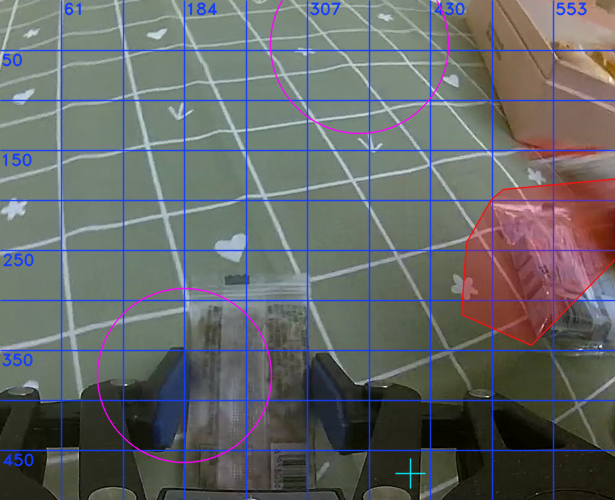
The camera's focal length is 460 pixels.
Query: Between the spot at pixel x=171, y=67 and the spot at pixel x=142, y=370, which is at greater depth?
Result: The spot at pixel x=171, y=67.
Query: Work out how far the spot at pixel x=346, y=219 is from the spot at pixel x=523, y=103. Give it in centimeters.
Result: About 16.0cm.
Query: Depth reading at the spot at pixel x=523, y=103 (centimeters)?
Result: About 27.4cm.
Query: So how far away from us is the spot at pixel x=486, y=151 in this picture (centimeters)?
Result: About 27.1cm.
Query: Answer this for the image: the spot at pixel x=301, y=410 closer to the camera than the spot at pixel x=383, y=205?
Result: Yes.
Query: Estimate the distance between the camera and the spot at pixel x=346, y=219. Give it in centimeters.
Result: About 22.0cm.
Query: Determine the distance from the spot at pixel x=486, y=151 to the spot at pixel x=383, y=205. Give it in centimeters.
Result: About 9.4cm.
